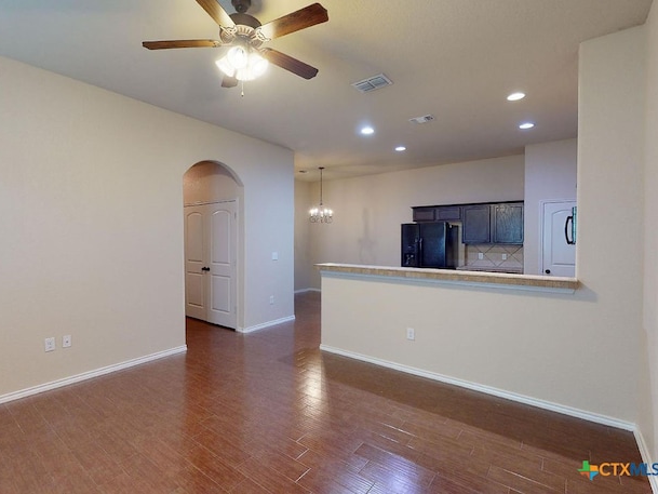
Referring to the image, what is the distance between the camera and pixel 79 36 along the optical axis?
2522 mm

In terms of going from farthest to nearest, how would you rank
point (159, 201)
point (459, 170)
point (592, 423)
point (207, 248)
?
1. point (459, 170)
2. point (207, 248)
3. point (159, 201)
4. point (592, 423)

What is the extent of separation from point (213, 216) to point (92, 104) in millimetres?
2299

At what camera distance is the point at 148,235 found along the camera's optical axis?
12.6 ft

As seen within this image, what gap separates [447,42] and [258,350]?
12.6 feet

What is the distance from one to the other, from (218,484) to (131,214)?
2.93 metres

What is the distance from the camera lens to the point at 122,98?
11.7 ft

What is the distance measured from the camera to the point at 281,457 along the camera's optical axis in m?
2.14

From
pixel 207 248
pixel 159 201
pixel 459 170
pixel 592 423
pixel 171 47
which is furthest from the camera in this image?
pixel 459 170

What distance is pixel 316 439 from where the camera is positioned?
233cm

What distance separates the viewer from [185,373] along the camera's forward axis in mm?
3504

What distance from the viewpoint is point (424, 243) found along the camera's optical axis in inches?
257

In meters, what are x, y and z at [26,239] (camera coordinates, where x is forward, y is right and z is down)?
(2.98, -2.75, -0.07)

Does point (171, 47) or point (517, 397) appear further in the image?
point (517, 397)

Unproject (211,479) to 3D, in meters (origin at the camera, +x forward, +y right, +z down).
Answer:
(1.95, -0.70, 1.39)

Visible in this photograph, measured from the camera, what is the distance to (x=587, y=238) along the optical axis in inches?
98.7

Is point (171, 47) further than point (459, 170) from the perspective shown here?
No

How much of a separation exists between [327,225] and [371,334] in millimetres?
5246

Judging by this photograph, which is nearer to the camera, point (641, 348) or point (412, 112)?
point (641, 348)

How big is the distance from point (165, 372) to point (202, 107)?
3009 mm

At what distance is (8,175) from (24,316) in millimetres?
1255

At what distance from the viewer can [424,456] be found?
215cm

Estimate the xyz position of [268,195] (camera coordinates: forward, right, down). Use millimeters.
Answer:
(5275, -974, -836)
